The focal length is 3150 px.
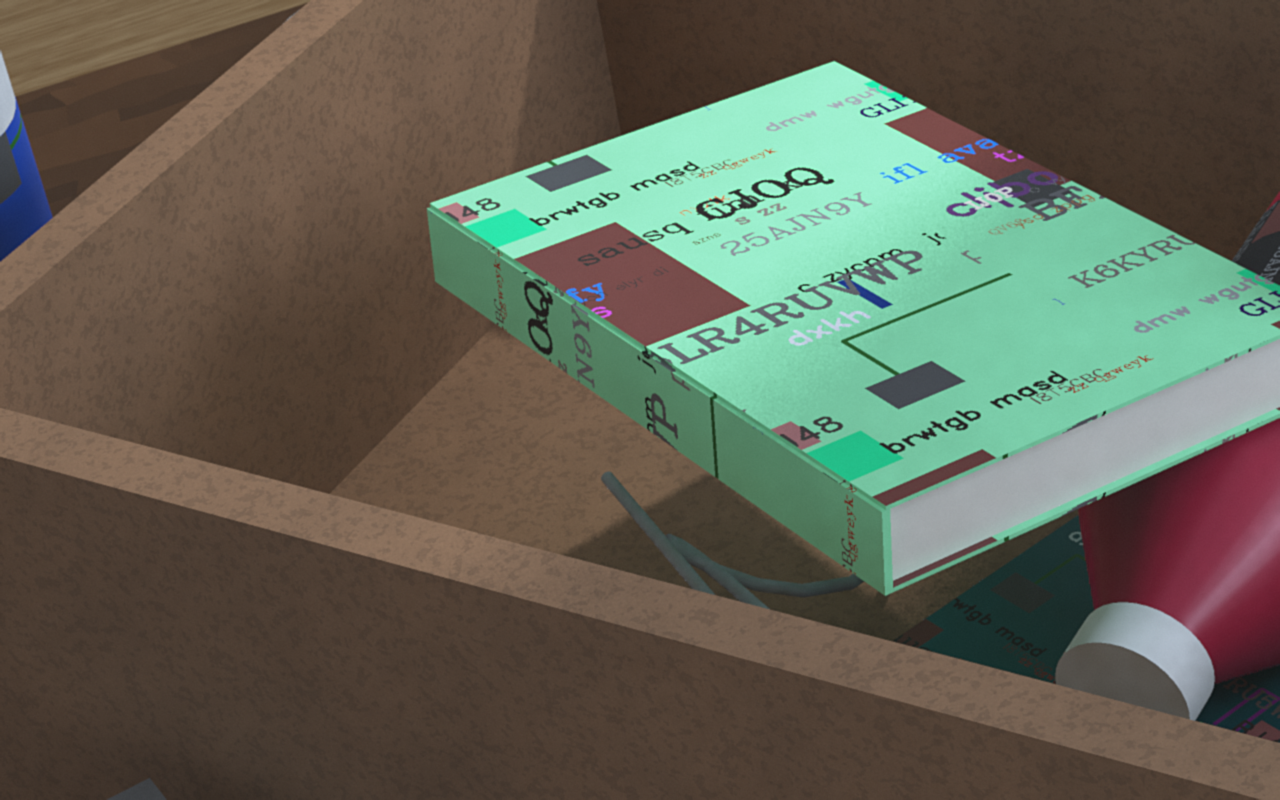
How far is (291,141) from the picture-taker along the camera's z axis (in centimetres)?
78.5

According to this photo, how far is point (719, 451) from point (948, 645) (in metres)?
0.10

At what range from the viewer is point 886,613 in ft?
2.48

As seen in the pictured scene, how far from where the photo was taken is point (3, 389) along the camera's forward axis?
711 millimetres

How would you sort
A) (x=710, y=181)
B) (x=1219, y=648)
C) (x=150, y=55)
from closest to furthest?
(x=1219, y=648), (x=710, y=181), (x=150, y=55)

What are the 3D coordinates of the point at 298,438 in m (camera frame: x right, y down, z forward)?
(-0.088, 0.010, 0.812)

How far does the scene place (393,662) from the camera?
628 millimetres

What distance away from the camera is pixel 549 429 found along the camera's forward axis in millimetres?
838

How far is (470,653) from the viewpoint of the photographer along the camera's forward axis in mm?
613

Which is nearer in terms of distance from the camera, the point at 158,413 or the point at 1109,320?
the point at 1109,320

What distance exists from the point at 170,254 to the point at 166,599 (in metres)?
0.12

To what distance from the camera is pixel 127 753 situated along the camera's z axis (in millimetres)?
702

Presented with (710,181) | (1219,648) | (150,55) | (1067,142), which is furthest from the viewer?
(150,55)

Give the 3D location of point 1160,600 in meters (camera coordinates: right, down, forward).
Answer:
(0.108, 0.042, 0.652)

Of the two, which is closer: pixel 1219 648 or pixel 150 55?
pixel 1219 648

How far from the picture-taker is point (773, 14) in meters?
0.86

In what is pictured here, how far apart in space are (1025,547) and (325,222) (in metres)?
0.20

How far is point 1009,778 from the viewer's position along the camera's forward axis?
0.55 meters

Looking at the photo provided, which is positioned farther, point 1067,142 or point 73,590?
point 1067,142

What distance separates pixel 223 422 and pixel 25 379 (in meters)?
0.08

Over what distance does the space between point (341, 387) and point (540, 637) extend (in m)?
0.24

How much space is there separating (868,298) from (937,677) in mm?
138

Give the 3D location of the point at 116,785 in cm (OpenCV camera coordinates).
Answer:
(-11.9, 8.7, 71.3)
